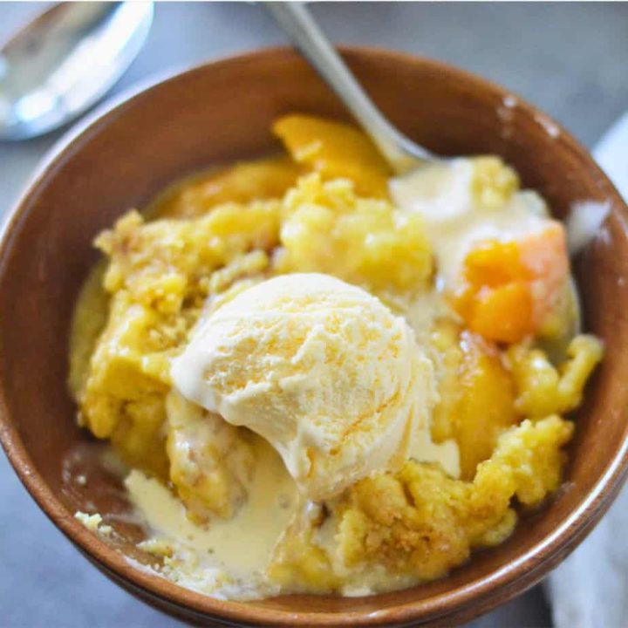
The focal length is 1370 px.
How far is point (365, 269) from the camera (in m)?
0.34
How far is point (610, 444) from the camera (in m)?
0.31
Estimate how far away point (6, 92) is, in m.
0.41
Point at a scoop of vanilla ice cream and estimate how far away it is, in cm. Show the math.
Pixel: (313, 378)
Edge pixels: (198, 328), (426, 425)
Apparent span = sqrt((426 - 198)^2 + (425 - 328)^2) = 248 px
Physical span ≈ 5.5 cm
Distance from the camera = focal length * physical span / apparent span = 1370 * 5.5 / 248 = 30.4 cm
